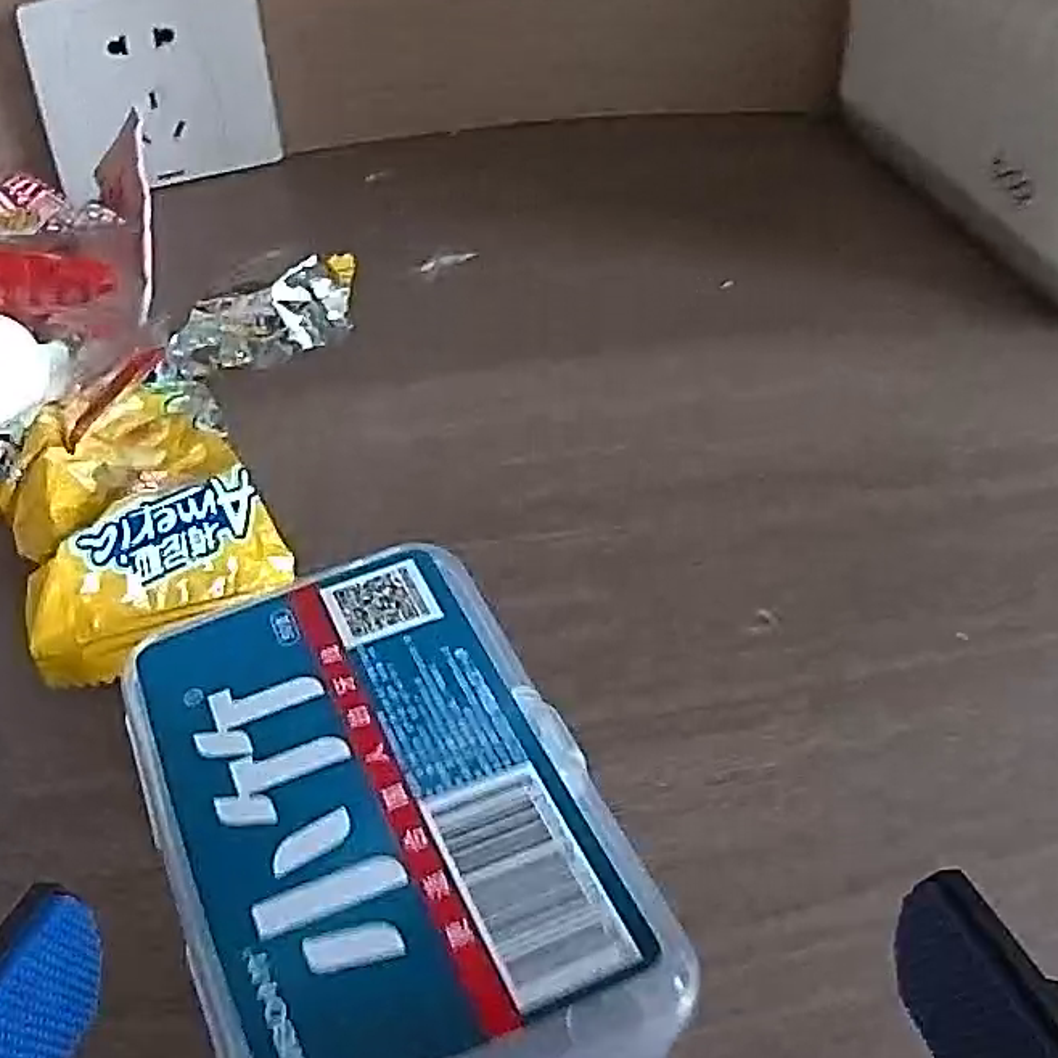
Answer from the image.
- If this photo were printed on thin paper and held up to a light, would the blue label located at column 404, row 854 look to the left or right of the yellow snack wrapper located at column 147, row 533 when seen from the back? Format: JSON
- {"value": "left"}
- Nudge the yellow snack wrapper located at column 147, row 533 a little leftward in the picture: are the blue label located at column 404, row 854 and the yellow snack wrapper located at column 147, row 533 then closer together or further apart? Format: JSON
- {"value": "further apart"}
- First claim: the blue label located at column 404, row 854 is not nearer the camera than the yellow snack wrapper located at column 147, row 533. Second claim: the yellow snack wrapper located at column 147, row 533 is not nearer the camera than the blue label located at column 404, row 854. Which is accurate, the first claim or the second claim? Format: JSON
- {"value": "the second claim"}
